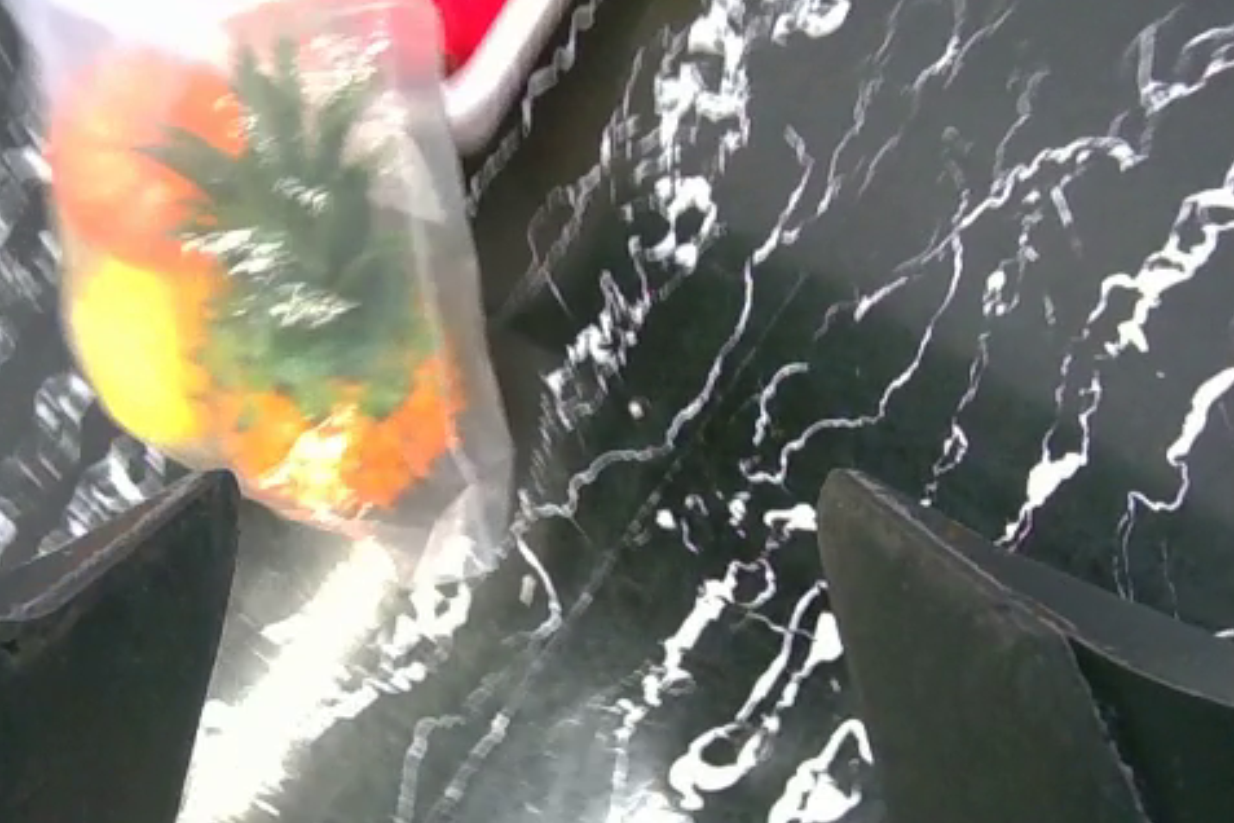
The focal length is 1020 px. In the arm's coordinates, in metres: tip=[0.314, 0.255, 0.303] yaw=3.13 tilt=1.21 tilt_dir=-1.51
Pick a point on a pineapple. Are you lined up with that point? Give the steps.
Pineapple: at (324, 361)
Where the gripper would land if lowered straight down: (653, 636)
Offset right in the image ≈ -0.108 m
Offset up in the image ≈ 0.092 m
Image right, in the arm's axes = (cos(yaw), sin(yaw)) = (cos(3.13), sin(3.13)) = (-1.000, 0.012)
Image up, in the arm's axes = (-sin(yaw), cos(yaw)) = (-0.012, -1.000)
Move = offset right * image right + offset up * image up = -0.108 * (-1.000, 0.012) + 0.092 * (-0.012, -1.000) = (0.107, -0.093) m
New position = tip + move = (0.314, 0.255) + (0.107, -0.093) = (0.421, 0.162) m
Distance to move = sqrt(0.107^2 + (-0.093)^2) = 0.142 m
Lined up (within 0.02 m)? 0.142 >= 0.02, so no
